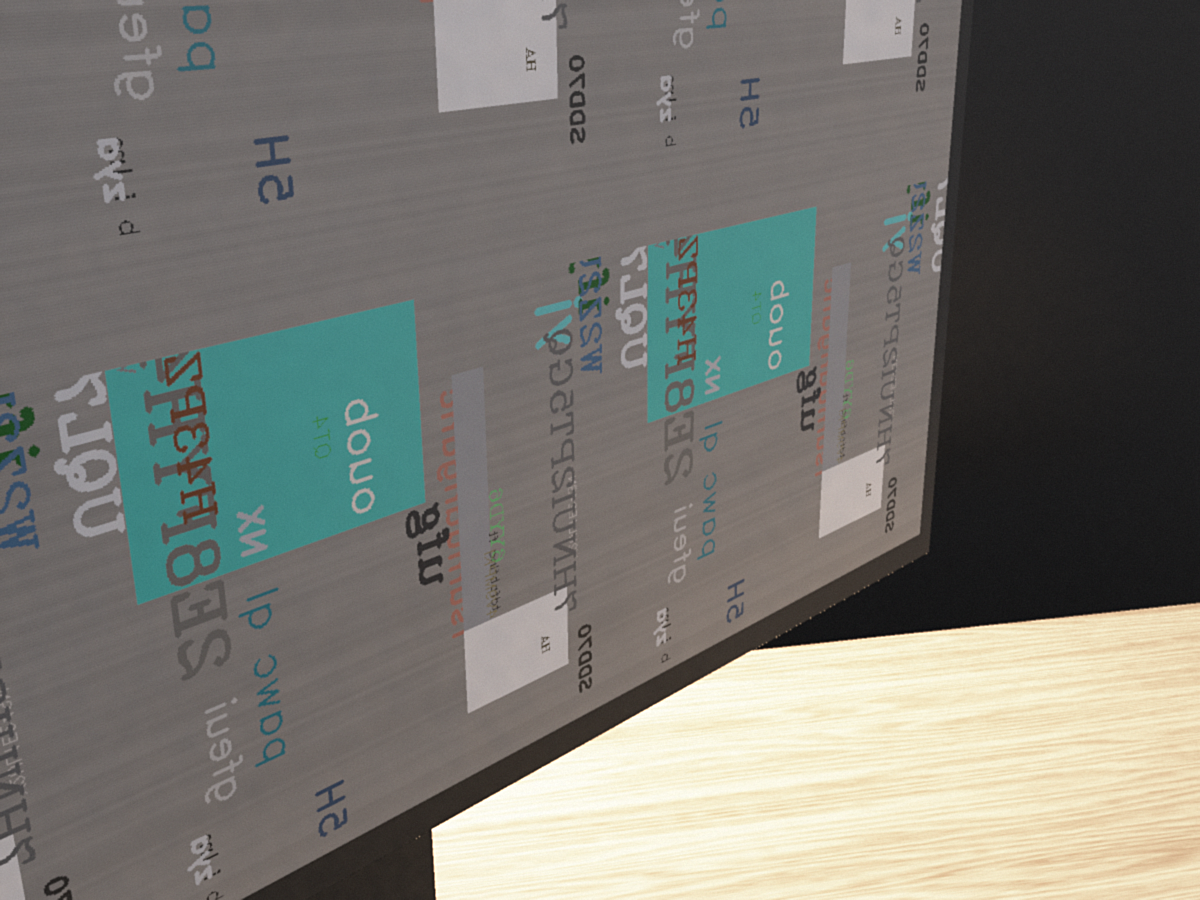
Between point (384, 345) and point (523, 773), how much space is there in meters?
0.148

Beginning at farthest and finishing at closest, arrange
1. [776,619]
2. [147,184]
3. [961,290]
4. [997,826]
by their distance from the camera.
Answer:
[961,290], [997,826], [776,619], [147,184]

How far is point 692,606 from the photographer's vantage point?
45.7 cm

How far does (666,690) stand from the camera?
45.9cm

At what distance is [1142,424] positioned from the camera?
3.403 ft

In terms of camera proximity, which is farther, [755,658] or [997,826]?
[755,658]

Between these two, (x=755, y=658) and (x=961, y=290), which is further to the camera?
(x=961, y=290)

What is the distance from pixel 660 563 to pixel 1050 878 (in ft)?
0.863

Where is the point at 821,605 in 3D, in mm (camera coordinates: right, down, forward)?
(82, 58, 516)

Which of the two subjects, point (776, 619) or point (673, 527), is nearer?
point (673, 527)

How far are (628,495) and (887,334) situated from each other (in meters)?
0.138

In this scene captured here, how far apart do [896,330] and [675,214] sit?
136 millimetres

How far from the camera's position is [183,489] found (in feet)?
1.011

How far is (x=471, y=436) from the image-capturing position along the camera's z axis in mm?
367

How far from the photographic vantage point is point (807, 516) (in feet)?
1.619

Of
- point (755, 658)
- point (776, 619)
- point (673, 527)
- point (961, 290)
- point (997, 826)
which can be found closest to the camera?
point (673, 527)

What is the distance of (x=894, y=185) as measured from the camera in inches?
18.99

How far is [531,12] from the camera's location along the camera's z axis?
1.138 feet

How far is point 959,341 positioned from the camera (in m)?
0.984

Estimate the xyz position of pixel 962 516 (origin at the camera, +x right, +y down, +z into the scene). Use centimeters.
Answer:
(27.0, 5.0, 103.4)

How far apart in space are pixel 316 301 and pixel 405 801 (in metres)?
0.145

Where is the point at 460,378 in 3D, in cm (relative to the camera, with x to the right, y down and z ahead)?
(-3.6, -1.9, 35.9)

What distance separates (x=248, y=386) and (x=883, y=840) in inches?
15.77
